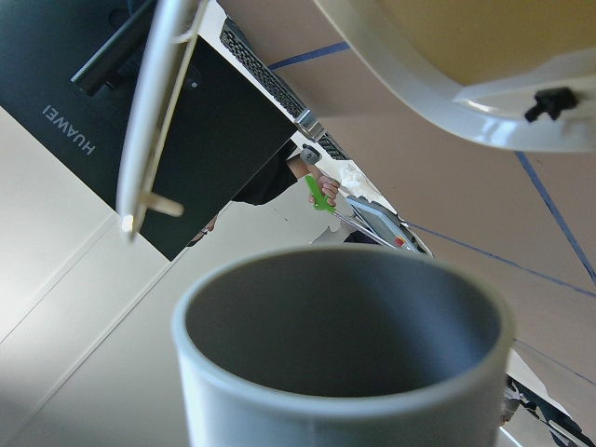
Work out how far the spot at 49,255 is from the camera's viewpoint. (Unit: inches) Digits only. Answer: 95.7
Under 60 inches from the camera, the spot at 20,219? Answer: No
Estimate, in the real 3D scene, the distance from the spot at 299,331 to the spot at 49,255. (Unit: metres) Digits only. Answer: 2.684
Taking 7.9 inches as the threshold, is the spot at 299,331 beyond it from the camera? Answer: No
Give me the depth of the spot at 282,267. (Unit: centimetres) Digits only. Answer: 14.7
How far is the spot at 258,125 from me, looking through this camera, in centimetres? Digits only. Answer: 74.6
